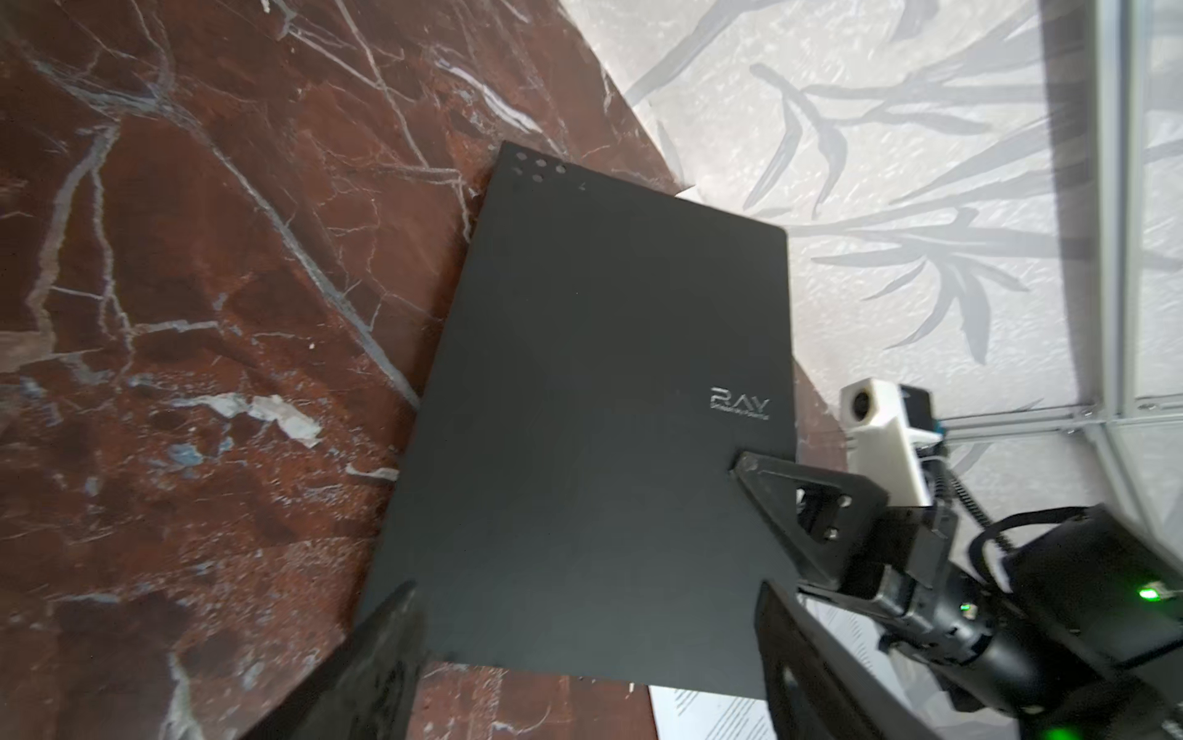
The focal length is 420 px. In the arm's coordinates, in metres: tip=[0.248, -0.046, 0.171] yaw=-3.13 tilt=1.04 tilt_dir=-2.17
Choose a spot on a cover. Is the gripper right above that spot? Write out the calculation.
Cover: at (595, 417)
Where the gripper would land: (350, 560)
Error right in the image ≈ 0.105 m
Error up in the image ≈ 0.072 m
Image right, in the arm's axes = (cos(yaw), sin(yaw)) = (cos(-3.13), sin(-3.13)) = (-1.000, -0.012)
Image up, in the arm's axes = (-sin(yaw), cos(yaw)) = (0.012, -1.000)
Move = error right × image right + error up × image up = 0.105 × (-1.000, -0.012) + 0.072 × (0.012, -1.000) = (-0.104, -0.073) m
Target = tip + move = (0.248, -0.046) + (-0.104, -0.073) = (0.144, -0.119) m
Length of the move = √((-0.104)² + (-0.073)²) = 0.127 m
Lined up (within 0.02 m)? 0.127 ≥ 0.02, so no
